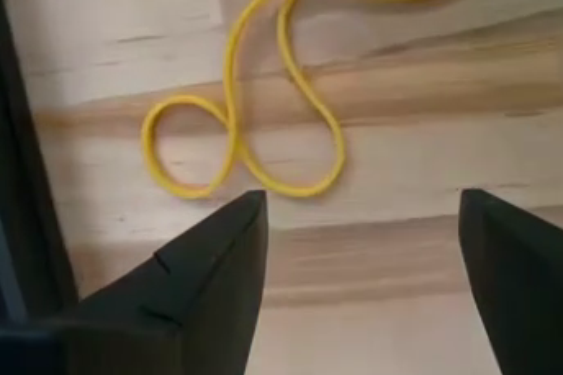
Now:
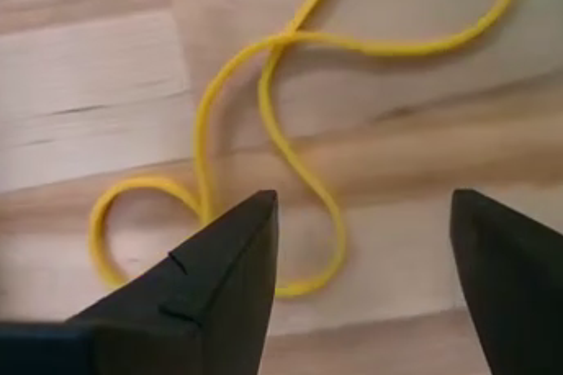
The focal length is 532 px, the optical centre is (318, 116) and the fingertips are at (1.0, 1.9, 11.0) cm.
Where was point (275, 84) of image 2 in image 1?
[291, 21]
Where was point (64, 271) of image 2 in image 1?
[125, 167]
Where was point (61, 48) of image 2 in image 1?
out of view
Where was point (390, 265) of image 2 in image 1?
[384, 177]
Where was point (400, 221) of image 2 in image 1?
[391, 141]
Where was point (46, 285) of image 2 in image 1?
[112, 178]
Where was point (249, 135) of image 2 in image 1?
[269, 63]
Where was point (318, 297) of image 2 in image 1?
[320, 199]
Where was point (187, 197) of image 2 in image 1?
[217, 112]
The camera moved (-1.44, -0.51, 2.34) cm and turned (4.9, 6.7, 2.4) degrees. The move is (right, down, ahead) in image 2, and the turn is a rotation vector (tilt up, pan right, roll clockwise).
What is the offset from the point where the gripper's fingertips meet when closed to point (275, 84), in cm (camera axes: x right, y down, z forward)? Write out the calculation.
Same point in image 1: (291, 21)
Lens distortion: small
With the camera's turn undone = (291, 21) rotated by (-4.9, -6.7, -2.4) degrees = (226, 69)
Disparity in x = 226 − 275 = -49 px
Pixels from centre = 226 − 318 = -92 px
Depth = (focal length × move right − pixels from centre × move ahead) ÷ disparity = (532 × (-1.44) − (-92) × 2.34) ÷ (-49) = (-766.08 − (-215.28)) ÷ (-49) = -550.8 ÷ (-49) = 11.2 cm
Right of the camera = (x − centre x) × depth ÷ focal length = (275 − 318) × 11.2 ÷ 532 = -0.9 cm
Down from the camera = (y − centre y) × depth ÷ focal length = (84 − 116) × 11.2 ÷ 532 = -0.7 cm
Offset = (right, down, depth) − fingertips = (-0.9, -0.7, 11.2) − (1.0, 1.9, 11.0) = (-1.9, -2.6, 0.2) cm
Would the fingertips close on that exact spot? no
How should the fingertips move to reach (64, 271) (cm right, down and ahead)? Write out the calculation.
Same point in image 1: (125, 167)
Lens distortion: small
With the camera's turn undone = (125, 167) rotated by (-4.9, -6.7, -2.4) degrees = (52, 227)
Disparity in y = 227 − 271 = -44 px
Pixels from centre = 227 − 116 = 111 px
Depth = (focal length × move down − pixels from centre × move ahead) ÷ disparity = (532 × (-0.51) − 111 × 2.34) ÷ (-44) = (-271.32 − 259.74) ÷ (-44) = -531.06 ÷ (-44) = 12.1 cm
Right of the camera = (x − centre x) × depth ÷ focal length = (64 − 318) × 12.1 ÷ 532 = -5.8 cm
Down from the camera = (y − centre y) × depth ÷ focal length = (271 − 116) × 12.1 ÷ 532 = 3.5 cm
Offset = (right, down, depth) − fingertips = (-5.8, 3.5, 12.1) − (1.0, 1.9, 11.0) = (-6.8, 1.6, 1.1) cm
Would the fingertips close on that exact spot? no
